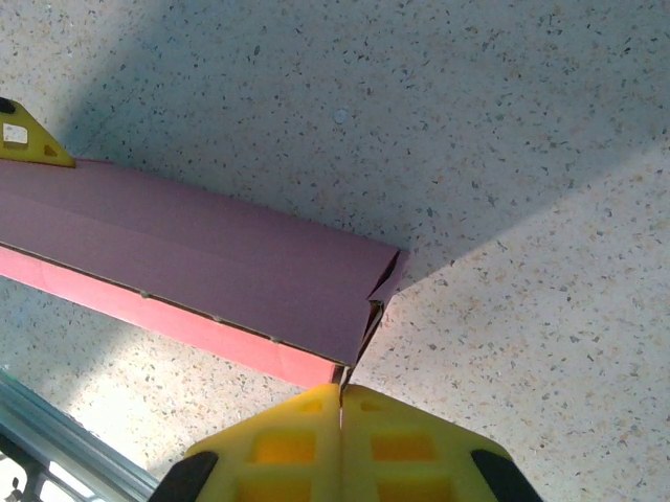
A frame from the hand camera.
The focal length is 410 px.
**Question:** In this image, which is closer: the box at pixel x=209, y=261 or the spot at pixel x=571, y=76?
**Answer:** box at pixel x=209, y=261

